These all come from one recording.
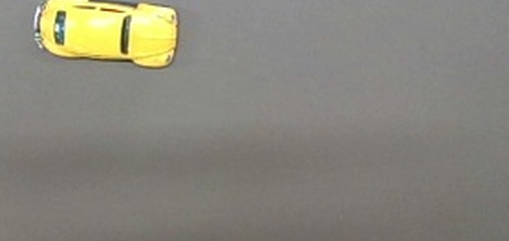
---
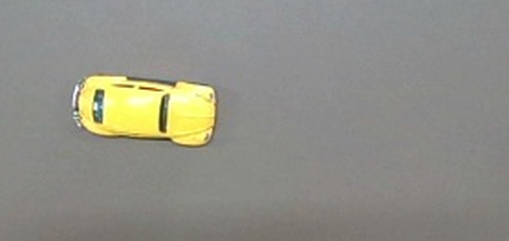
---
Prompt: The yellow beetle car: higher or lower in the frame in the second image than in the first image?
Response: lower

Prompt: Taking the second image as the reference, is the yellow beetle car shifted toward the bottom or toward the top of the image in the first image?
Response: toward the top

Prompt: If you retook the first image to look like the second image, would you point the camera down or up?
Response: up

